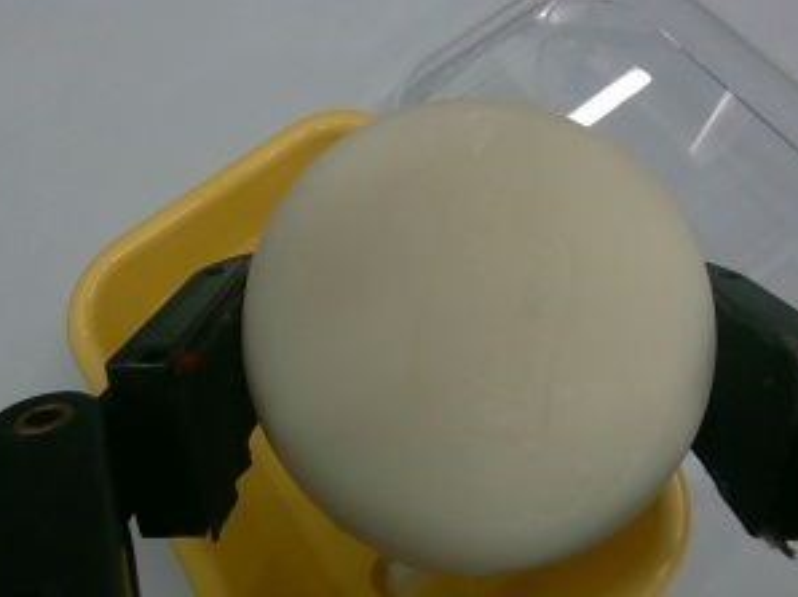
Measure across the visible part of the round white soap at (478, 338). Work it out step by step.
Actual span ≈ 6.0 cm
Endpoints: (245, 338), (713, 338)
Span in pixels = 713 − 245 = 468 px
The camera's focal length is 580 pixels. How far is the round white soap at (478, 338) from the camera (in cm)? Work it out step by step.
Distance from the camera = focal length × actual span / span in pixels = 580 × 6.0 / 468 = 7.4 cm
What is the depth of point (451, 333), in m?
0.069
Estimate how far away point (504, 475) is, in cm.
6.5
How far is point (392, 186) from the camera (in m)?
0.075
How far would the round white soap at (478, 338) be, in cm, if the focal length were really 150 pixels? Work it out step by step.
Distance from the camera = focal length × actual span / span in pixels = 150 × 6.0 / 468 = 1.9 cm
